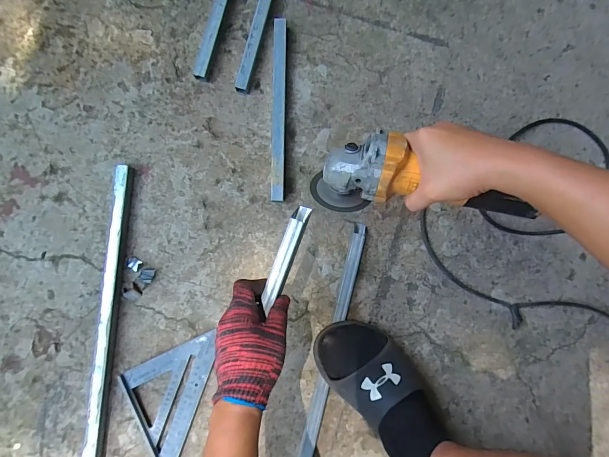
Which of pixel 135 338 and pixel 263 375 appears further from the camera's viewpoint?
pixel 135 338

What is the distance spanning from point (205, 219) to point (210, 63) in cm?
25.2

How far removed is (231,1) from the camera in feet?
1.926

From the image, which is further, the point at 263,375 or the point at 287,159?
the point at 287,159

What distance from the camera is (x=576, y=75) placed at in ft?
1.931

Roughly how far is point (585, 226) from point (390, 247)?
306 mm

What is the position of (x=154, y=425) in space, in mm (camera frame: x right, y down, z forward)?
(-231, 303, 543)

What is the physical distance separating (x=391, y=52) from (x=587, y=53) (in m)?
0.328

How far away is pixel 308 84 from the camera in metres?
0.586

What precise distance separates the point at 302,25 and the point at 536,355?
66.0 cm

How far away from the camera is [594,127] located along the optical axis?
0.586 meters

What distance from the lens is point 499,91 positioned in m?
0.589

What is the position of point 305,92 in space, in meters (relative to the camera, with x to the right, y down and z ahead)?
(0.002, -0.225, 0.586)

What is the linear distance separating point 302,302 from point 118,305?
0.954 ft

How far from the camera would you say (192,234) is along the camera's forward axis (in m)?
0.571

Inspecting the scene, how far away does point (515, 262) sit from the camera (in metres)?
0.581

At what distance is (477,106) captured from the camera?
0.589 metres

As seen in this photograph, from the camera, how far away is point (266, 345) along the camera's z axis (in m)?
0.394

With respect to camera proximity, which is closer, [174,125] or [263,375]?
[263,375]

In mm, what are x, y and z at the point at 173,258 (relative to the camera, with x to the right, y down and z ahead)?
(-212, 48, 568)

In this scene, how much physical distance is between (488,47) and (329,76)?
271mm
